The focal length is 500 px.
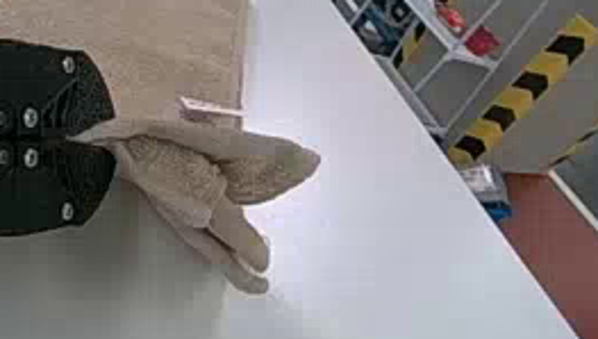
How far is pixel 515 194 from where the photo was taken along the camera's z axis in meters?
2.434

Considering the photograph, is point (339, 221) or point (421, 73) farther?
point (421, 73)

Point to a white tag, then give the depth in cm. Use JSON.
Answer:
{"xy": [210, 108], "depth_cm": 32.9}

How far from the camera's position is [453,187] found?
44.5 cm

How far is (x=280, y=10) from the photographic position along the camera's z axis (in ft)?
1.754

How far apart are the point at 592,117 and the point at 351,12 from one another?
1424mm

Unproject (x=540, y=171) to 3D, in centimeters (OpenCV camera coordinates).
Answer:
(129.0, 0.9, 269.0)

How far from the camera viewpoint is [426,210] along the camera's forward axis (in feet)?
1.315

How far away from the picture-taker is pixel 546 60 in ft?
6.549

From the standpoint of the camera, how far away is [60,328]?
0.681 feet

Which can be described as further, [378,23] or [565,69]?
[378,23]

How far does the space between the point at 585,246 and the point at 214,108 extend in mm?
2547

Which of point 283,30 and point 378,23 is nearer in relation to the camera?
point 283,30

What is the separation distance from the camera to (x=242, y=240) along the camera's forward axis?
0.263m

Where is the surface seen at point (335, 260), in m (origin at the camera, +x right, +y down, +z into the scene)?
(0.022, 0.057, 0.316)

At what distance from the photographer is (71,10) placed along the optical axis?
1.124 ft

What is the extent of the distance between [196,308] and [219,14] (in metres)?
0.285

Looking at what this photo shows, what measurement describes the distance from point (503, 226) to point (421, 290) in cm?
199.0
